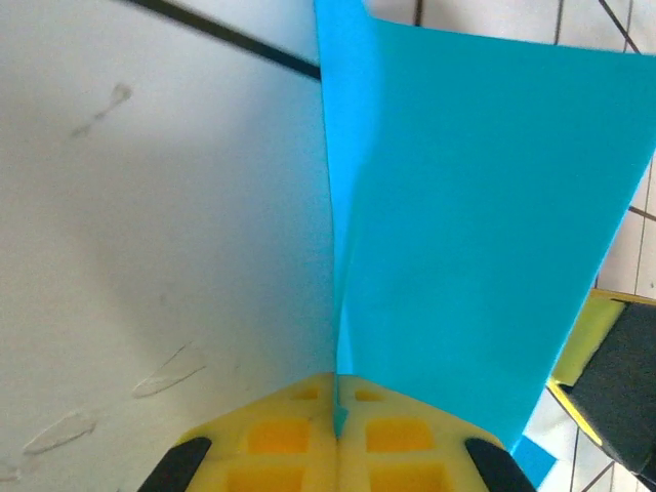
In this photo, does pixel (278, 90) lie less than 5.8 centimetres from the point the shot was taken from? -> nope
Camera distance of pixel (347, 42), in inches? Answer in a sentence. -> The camera sees pixel (347, 42) at a depth of 4.0 inches.
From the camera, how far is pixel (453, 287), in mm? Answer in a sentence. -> In camera coordinates, pixel (453, 287) has a depth of 103 millimetres.
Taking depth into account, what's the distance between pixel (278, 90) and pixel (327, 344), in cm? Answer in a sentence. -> The distance separating pixel (278, 90) and pixel (327, 344) is roughly 6.6 centimetres.
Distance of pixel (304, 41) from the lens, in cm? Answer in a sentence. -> The camera sees pixel (304, 41) at a depth of 9.7 centimetres.
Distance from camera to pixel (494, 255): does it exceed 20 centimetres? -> nope
